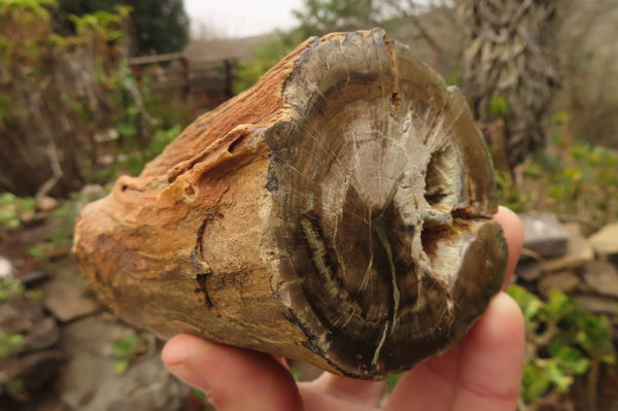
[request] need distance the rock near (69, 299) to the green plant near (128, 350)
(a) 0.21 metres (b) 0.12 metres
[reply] a
